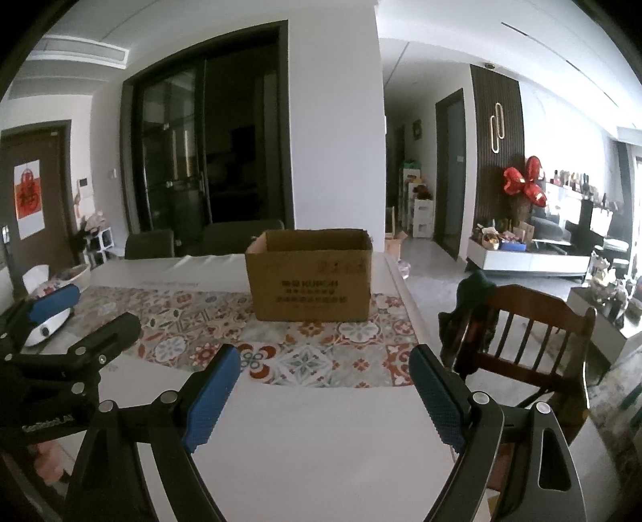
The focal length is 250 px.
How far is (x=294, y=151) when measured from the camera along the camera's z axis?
1.41 metres

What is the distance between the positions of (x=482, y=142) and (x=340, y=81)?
63.94 inches

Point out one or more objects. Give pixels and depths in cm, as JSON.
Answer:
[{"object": "open brown cardboard box", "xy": [311, 277], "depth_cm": 44.4}, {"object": "wooden chair", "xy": [526, 337], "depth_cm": 41.8}, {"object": "patterned table runner", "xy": [305, 353], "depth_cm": 40.7}]

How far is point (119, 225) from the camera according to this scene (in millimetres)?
1660

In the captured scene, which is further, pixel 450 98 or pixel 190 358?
pixel 450 98

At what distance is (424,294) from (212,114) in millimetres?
2271

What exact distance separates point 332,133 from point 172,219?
1.46 meters

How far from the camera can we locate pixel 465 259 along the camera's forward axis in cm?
243.0

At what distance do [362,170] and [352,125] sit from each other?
301 mm

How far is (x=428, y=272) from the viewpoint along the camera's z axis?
8.008ft

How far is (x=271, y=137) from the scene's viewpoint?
1504mm

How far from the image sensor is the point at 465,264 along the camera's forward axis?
2.42m

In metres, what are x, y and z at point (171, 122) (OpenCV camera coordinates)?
(-1.235, -1.237, 1.411)

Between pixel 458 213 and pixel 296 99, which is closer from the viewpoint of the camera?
pixel 296 99

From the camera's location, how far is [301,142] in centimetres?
137.8

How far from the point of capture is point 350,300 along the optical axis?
460 millimetres

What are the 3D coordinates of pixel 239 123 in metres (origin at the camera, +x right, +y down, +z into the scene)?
(-0.629, -1.125, 1.497)

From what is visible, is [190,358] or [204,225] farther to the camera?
[204,225]
